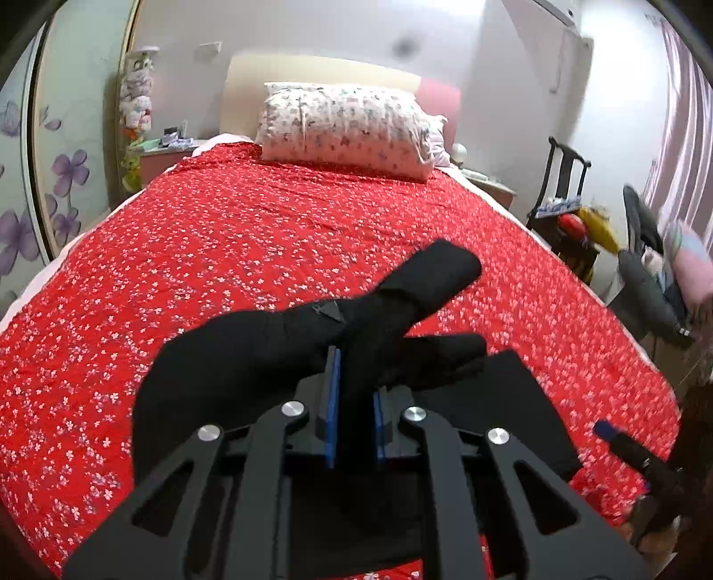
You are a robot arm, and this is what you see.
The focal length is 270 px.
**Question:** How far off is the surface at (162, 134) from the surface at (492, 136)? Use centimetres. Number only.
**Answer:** 234.6

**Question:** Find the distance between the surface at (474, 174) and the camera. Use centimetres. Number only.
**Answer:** 156.4

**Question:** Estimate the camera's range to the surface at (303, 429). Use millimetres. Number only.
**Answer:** 74

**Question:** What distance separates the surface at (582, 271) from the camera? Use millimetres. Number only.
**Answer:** 1358

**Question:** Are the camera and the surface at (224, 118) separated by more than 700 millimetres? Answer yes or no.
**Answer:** yes

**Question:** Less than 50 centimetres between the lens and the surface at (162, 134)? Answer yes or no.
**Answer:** no

